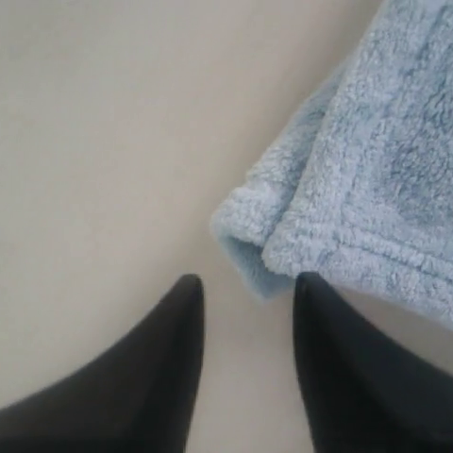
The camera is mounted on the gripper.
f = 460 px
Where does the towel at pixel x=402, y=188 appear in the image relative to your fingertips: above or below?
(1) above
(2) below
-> 1
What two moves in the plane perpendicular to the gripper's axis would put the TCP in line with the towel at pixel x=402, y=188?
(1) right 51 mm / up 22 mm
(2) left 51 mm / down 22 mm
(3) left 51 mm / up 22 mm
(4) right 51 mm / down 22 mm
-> 1
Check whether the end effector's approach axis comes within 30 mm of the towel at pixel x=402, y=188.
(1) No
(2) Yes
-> 1
